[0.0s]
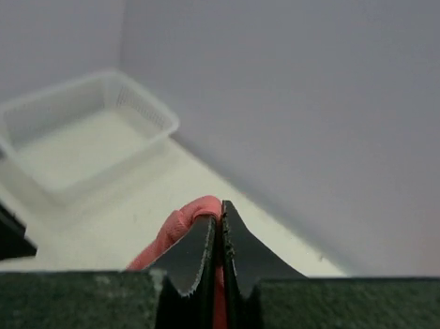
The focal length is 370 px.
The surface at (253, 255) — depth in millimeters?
89 mm
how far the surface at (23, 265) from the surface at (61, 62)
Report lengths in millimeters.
454 mm
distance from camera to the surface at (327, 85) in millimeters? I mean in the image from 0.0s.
664 mm
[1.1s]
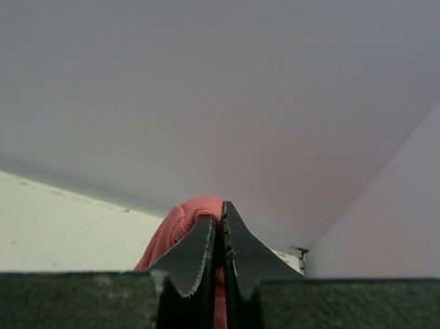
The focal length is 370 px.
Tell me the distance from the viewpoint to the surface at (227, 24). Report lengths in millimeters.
608 mm
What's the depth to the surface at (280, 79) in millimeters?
668 mm
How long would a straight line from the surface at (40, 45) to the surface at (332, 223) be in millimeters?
745 mm
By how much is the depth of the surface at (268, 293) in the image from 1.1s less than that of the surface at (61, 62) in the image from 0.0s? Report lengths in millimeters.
814 mm
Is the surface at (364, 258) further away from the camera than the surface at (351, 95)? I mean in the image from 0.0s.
yes
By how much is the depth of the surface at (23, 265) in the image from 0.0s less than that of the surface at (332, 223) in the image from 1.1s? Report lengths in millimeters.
223 mm
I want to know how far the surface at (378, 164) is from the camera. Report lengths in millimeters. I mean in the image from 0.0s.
676 mm
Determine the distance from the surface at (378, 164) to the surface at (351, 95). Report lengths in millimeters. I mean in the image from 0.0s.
138 mm
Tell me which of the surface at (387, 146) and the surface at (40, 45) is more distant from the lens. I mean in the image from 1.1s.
the surface at (387, 146)
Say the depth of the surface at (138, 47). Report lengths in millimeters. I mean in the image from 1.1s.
639 mm
